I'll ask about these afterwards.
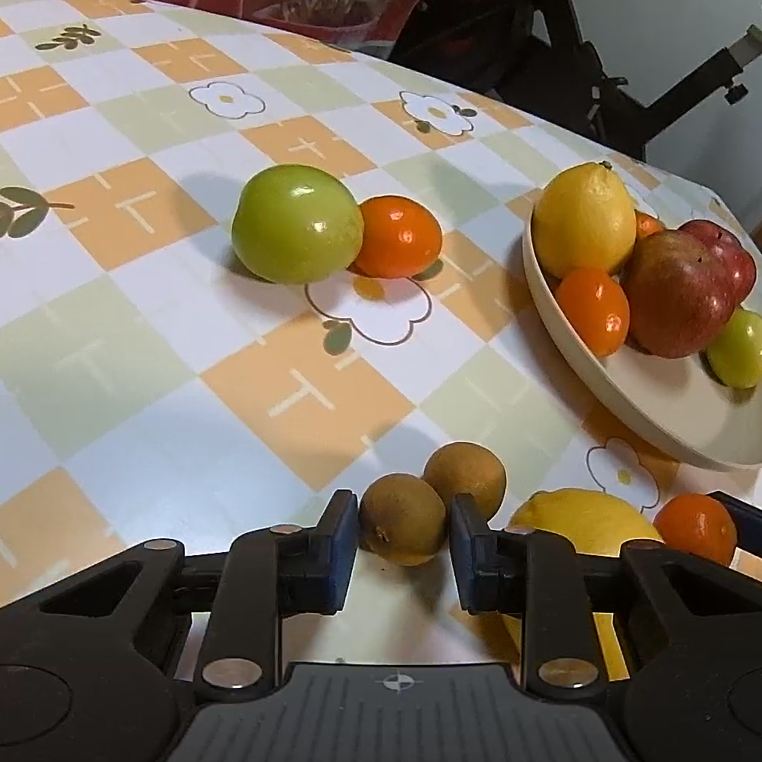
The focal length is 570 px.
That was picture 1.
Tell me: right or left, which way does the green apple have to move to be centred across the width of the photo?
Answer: left
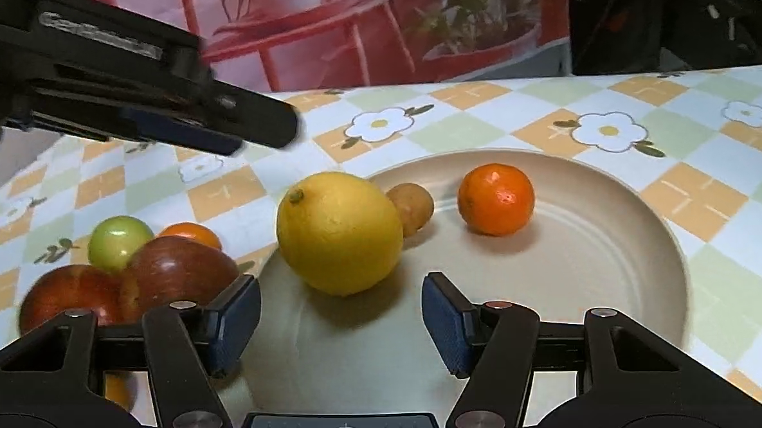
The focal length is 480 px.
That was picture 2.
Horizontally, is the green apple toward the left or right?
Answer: left
